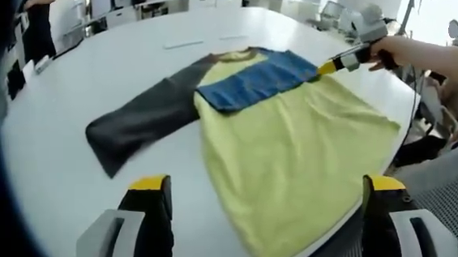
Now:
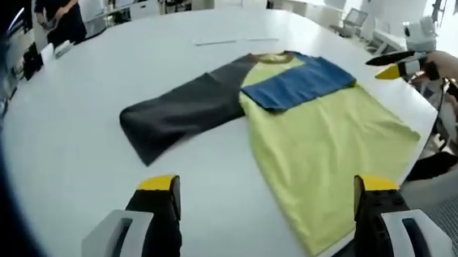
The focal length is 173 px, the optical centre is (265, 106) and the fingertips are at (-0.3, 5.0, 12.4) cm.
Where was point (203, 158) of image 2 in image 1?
[158, 166]
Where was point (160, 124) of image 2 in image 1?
[120, 135]
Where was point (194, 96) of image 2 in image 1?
[153, 103]
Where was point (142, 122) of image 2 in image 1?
[104, 135]
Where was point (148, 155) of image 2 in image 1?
[111, 167]
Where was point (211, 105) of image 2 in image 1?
[167, 111]
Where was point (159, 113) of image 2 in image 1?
[120, 123]
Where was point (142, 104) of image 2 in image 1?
[106, 116]
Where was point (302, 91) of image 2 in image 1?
[260, 88]
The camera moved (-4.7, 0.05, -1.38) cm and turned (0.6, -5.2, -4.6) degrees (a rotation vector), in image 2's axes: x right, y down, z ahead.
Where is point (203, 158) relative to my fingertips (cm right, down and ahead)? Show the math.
Match in image 1: (158, 166)
Lens distortion: too large to triangulate
Depth by eye ≈ 19.8 cm
Right of the camera ≈ -7.8 cm
Down from the camera ≈ 6.5 cm
From the fingertips = (right, down, depth) − fingertips = (-7.8, 6.5, 19.8) − (-0.3, 5.0, 12.4) = (-7.5, 1.5, 7.4) cm
If I closed now, would that point be between the fingertips? no
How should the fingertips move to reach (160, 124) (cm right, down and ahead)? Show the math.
Match in image 1: (120, 135)
Lens distortion: too large to triangulate
Depth by eye ≈ 20.3 cm
Right of the camera ≈ -14.4 cm
Down from the camera ≈ 2.5 cm
From the fingertips = (right, down, depth) − fingertips = (-14.4, 2.5, 20.3) − (-0.3, 5.0, 12.4) = (-14.1, -2.5, 7.9) cm
If I closed now, would that point be between the fingertips? no
